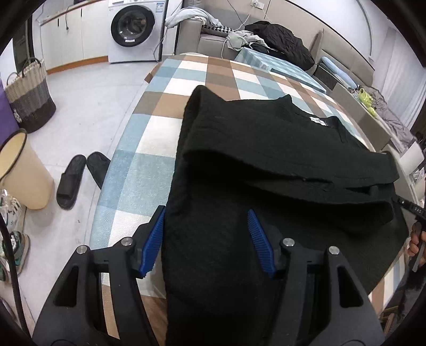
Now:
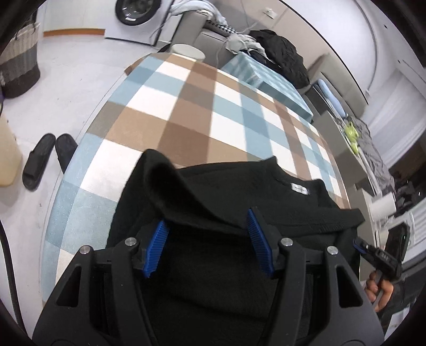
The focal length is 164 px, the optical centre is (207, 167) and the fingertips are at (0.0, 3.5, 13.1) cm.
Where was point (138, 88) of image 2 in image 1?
[169, 80]
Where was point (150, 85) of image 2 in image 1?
[178, 77]
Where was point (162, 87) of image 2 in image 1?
[189, 77]
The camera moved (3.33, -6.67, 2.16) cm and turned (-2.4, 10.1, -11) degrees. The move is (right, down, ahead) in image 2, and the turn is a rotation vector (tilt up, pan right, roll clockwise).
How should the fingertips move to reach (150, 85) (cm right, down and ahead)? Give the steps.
In image 1: (178, 77)
Lens distortion: too large to triangulate
Depth ≈ 27.8 cm
Right of the camera ≈ -11.3 cm
Down from the camera ≈ -16.1 cm
From the fingertips = (right, down, depth) − fingertips = (-11.3, -16.1, 27.8) − (0.0, 3.5, 13.1) = (-11.3, -19.6, 14.7) cm
Would closing now pinch that exact spot? no
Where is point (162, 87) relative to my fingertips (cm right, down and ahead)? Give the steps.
In image 1: (189, 77)
Lens distortion: too large to triangulate
Depth ≈ 28.9 cm
Right of the camera ≈ -9.1 cm
Down from the camera ≈ -15.9 cm
From the fingertips = (right, down, depth) − fingertips = (-9.1, -15.9, 28.9) − (0.0, 3.5, 13.1) = (-9.1, -19.4, 15.8) cm
Would closing now pinch that exact spot? no
